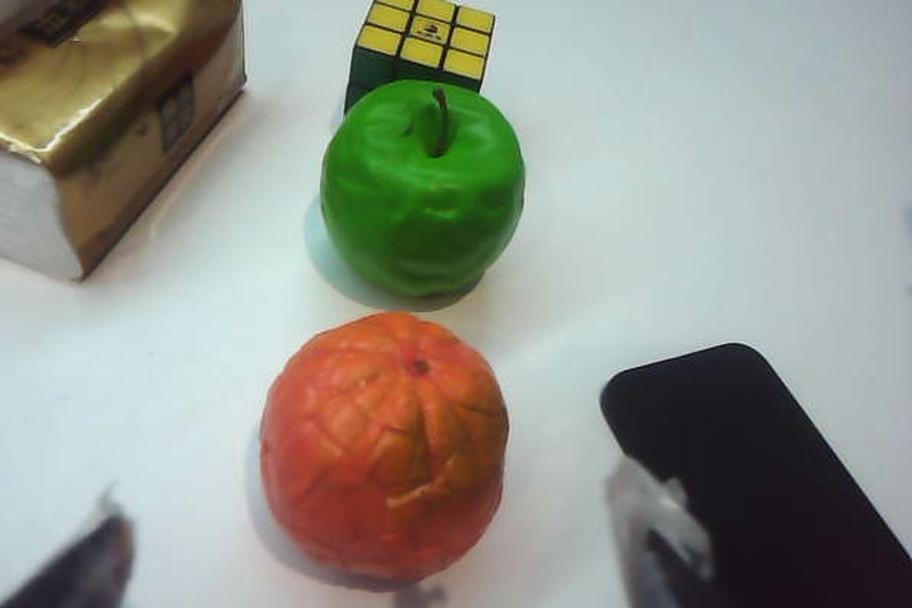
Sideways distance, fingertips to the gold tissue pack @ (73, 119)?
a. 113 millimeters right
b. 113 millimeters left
b
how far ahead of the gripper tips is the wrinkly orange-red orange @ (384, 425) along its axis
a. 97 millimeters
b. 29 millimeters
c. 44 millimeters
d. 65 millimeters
d
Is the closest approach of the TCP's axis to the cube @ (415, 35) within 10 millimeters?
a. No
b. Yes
a
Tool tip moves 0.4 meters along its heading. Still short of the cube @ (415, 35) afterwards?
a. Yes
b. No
b
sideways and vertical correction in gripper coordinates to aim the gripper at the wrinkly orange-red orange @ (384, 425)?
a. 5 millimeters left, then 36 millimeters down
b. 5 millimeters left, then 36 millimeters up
a
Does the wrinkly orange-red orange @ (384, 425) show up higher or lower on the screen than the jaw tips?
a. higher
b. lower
a
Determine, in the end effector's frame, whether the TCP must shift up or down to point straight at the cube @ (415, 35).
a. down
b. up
b
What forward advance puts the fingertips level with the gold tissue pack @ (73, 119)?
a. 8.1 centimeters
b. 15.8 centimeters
b
